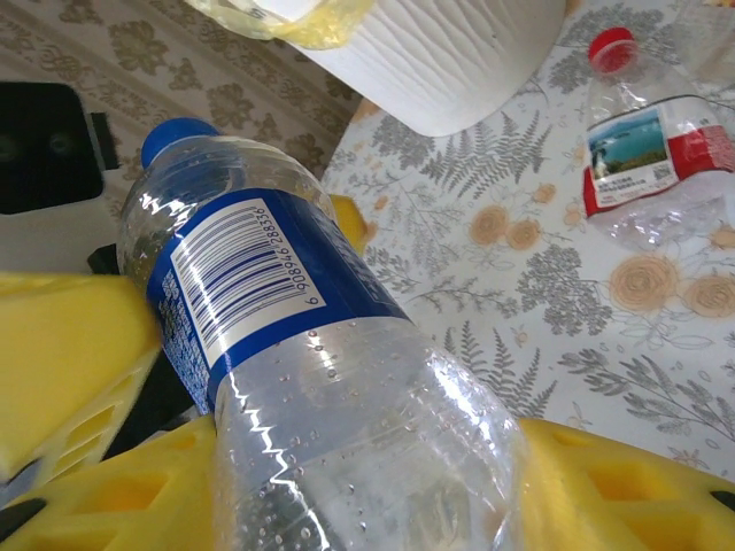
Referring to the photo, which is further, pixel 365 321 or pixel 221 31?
pixel 221 31

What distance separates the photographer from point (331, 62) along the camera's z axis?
424mm

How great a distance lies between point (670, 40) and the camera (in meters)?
0.347

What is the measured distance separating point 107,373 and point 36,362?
1.2 centimetres

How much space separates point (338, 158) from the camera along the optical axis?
0.683 meters

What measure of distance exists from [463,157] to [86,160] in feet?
1.238

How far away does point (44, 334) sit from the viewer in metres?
0.081

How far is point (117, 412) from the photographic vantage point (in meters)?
0.099

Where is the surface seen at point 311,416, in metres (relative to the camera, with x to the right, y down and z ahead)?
(-0.009, 0.022, 0.069)

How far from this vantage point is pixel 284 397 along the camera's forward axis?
7.1 centimetres

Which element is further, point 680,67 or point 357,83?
point 357,83

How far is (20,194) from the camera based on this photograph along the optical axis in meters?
0.148

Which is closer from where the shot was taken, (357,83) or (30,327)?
(30,327)

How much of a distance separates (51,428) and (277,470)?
0.153 feet

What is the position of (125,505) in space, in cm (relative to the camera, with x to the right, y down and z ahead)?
(-3.9, 3.7, 7.1)

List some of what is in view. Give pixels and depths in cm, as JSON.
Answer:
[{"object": "red-labelled bottle", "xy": [649, 161], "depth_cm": 29.2}, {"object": "blue-labelled bottle", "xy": [310, 379], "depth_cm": 7.2}]

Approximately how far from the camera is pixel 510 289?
37.1 centimetres
